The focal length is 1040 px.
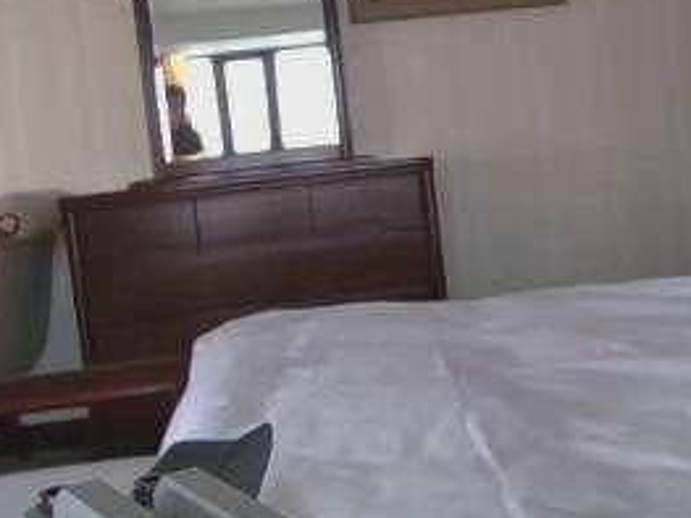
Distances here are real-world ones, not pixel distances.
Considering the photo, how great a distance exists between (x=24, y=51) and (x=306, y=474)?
3101 millimetres

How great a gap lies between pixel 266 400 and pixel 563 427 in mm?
436

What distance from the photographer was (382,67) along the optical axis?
375.6 cm

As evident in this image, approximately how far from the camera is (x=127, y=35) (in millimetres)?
3712

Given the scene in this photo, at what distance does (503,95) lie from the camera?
378.1 centimetres

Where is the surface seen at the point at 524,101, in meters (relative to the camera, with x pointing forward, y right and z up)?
(3.785, 0.667, 0.586)

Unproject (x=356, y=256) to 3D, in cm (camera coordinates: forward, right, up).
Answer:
(332.6, 4.1, 1.0)

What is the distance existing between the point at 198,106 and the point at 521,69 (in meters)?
1.179

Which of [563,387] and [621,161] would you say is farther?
[621,161]

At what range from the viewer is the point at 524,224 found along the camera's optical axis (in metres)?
3.821

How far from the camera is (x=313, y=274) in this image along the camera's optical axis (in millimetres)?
3322

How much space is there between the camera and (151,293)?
3.300 m

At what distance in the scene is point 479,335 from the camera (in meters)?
1.420

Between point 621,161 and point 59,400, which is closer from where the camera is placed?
point 59,400

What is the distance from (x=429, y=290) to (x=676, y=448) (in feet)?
8.167

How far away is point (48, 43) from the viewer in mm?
3705

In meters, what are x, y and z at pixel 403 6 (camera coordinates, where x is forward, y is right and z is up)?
(3.729, 0.215, 0.918)

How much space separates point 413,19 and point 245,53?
618mm

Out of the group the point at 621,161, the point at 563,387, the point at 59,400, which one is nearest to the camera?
the point at 563,387

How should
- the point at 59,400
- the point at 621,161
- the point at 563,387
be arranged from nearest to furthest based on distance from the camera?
the point at 563,387 → the point at 59,400 → the point at 621,161

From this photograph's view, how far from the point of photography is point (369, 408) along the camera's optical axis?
1.119m

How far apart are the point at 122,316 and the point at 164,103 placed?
82.3 centimetres
